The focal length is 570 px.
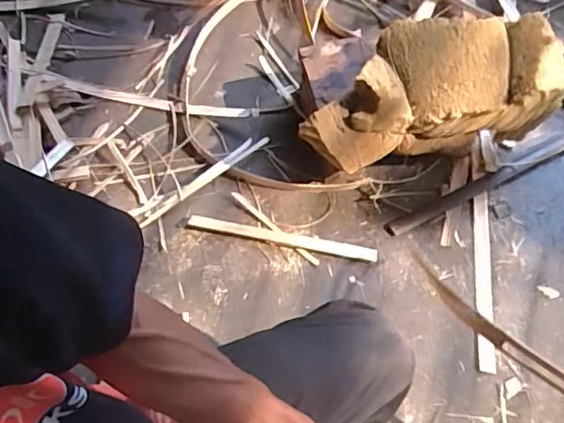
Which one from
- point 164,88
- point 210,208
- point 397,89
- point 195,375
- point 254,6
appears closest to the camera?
point 195,375

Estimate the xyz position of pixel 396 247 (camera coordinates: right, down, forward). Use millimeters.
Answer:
(171, 54, 866)

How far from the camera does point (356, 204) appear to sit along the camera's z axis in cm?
89.9

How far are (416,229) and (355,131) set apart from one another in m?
0.186

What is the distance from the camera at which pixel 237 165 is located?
0.910 metres

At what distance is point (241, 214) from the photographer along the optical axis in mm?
887

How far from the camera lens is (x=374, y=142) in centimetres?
81.7

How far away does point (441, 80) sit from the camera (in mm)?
805

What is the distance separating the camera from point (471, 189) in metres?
0.912

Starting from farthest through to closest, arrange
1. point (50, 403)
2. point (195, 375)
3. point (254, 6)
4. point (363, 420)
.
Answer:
1. point (254, 6)
2. point (363, 420)
3. point (195, 375)
4. point (50, 403)

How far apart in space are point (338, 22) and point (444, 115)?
1.237ft

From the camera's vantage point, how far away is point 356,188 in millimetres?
903

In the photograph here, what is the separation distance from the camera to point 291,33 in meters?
1.061

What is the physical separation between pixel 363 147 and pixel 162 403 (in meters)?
0.508

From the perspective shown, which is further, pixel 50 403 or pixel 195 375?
pixel 195 375

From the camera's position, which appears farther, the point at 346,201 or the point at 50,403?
the point at 346,201

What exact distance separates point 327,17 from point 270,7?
0.110 meters

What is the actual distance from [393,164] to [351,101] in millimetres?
173

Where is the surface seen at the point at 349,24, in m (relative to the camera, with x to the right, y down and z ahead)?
(0.128, -0.358, 1.099)

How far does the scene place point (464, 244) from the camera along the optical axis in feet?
2.863

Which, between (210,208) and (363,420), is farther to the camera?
(210,208)

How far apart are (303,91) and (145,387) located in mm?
674

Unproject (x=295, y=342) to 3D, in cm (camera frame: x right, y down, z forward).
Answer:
(1.2, 12.7, 55.2)
